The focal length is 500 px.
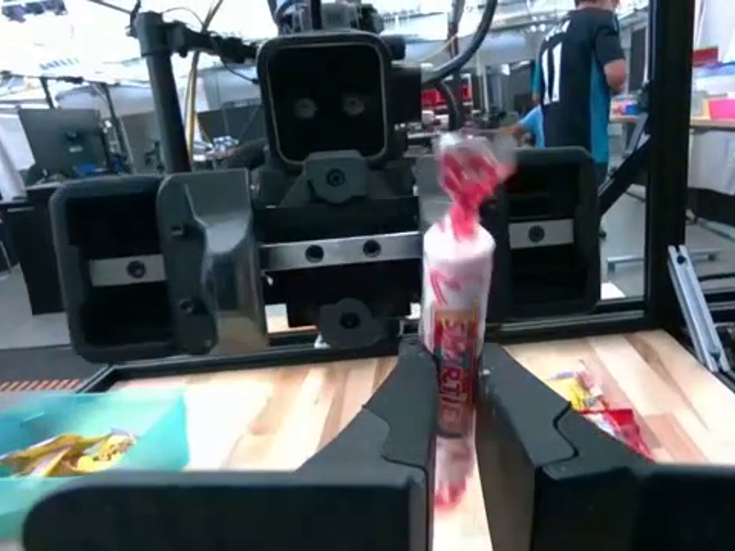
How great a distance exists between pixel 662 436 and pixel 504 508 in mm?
419

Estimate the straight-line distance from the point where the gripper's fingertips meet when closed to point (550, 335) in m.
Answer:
0.549

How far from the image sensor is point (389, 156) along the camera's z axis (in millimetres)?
189

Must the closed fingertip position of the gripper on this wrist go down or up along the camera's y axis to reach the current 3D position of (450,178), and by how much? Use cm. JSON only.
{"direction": "up", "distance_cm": 3.7}

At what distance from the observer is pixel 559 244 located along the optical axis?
0.567 feet

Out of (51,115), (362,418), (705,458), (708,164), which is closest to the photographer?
(362,418)

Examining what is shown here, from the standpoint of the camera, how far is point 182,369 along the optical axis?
0.683 meters

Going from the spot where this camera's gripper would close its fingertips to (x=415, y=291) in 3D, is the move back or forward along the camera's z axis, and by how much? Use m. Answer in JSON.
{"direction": "forward", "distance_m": 0.073}

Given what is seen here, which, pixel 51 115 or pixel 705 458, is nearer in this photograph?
pixel 705 458

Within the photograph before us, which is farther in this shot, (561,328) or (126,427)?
(561,328)

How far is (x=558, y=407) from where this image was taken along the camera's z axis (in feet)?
0.239

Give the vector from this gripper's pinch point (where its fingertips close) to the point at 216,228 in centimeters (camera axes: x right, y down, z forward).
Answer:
(-6.0, -3.3, 3.4)

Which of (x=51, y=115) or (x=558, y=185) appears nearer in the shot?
(x=558, y=185)

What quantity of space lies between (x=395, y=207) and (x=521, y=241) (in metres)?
0.046

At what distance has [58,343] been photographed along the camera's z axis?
3.411 meters

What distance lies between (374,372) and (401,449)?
1.815 feet

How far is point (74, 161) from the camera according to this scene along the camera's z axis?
12.845ft

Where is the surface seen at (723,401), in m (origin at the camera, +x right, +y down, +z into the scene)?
(0.335, 0.119, 0.438)

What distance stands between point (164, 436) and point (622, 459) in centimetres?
46.7

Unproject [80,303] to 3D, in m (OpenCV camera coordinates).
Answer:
(-0.091, 0.009, 0.165)

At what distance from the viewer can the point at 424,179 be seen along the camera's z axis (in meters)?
0.157

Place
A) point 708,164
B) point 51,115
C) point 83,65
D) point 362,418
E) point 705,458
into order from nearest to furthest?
point 362,418
point 705,458
point 708,164
point 51,115
point 83,65

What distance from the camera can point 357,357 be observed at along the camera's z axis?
2.126 ft

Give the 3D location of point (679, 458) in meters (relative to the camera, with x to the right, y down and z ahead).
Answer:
(0.254, 0.149, 0.381)

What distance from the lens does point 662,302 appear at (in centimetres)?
57.9

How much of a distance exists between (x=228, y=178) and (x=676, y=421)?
1.473 ft

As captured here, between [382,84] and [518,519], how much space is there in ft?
0.508
